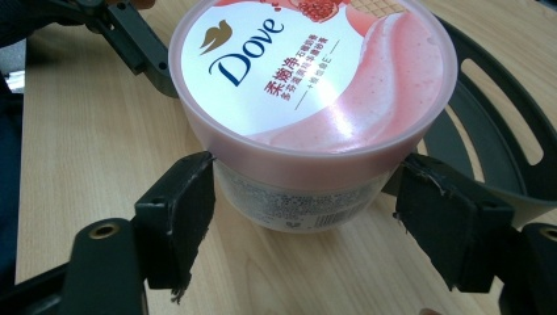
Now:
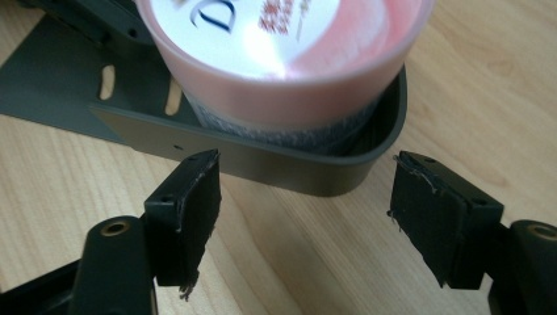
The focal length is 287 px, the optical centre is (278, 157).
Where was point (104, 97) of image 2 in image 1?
hidden
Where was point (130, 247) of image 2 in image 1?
on the gripper
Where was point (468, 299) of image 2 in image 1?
out of view
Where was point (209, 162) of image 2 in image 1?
on the gripper
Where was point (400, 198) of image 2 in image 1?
on the gripper
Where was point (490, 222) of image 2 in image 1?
on the gripper
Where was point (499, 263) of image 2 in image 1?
on the gripper
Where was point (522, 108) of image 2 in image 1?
out of view
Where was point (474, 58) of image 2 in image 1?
out of view
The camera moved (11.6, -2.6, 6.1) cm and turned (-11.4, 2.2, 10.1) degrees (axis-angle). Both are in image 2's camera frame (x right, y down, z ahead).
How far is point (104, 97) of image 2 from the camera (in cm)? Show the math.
In image 1: hidden, so can't triangulate
Depth ≈ 16.1 cm
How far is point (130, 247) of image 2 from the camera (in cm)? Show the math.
In image 1: it moves with the camera, so can't triangulate
Depth ≈ 5.7 cm
